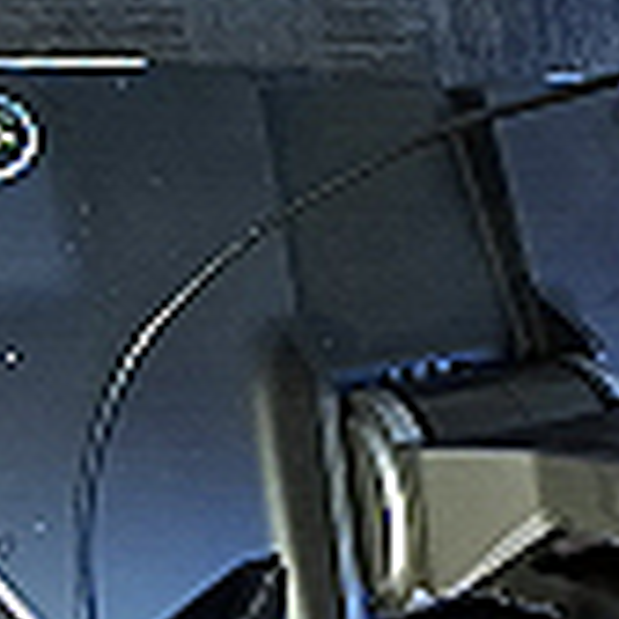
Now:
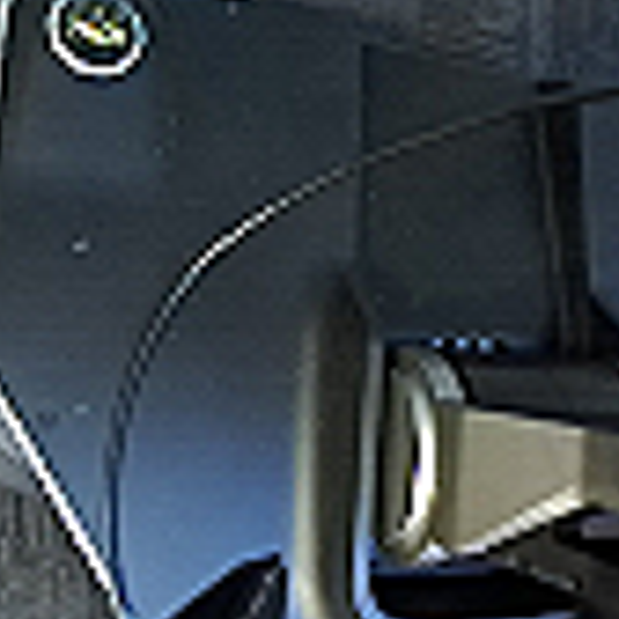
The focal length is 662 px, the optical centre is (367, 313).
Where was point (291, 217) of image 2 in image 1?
[221, 280]
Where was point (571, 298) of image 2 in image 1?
[519, 302]
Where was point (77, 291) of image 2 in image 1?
[13, 403]
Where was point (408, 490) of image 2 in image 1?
[385, 538]
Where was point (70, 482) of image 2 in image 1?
[41, 601]
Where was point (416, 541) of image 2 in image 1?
[403, 588]
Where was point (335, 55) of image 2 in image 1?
[236, 110]
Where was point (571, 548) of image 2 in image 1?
[548, 576]
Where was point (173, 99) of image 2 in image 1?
[78, 188]
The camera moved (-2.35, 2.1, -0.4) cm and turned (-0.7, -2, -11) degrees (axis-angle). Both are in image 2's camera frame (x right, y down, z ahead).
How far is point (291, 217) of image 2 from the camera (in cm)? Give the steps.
Match in image 1: (221, 280)
Lens distortion: small
Corrected for the turn = (221, 280) rotated by (0.7, 2, 11) degrees = (254, 247)
Shift in x = 254 - 291 = -37 px
Pixels from centre = 254 - 367 = -113 px
Depth = (focal length × move right - pixels from centre × move ahead) / shift = (662 × (-2.35) - (-113) × (-0.4)) / (-37) = (-1555.7 - 45.2) / (-37) = -1600.9 / (-37) = 43.3 cm
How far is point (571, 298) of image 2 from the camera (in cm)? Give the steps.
Match in image 1: (519, 302)
Lens distortion: small
Corrected for the turn = (519, 302) rotated by (0.7, 2, 11) degrees = (543, 326)
Shift in x = 543 - 571 = -28 px
Pixels from centre = 543 - 367 = 176 px
Depth = (focal length × move right - pixels from centre × move ahead) / shift = (662 × (-2.35) - 176 × (-0.4)) / (-28) = (-1555.7 - (-70.4)) / (-28) = -1485.3 / (-28) = 53.0 cm
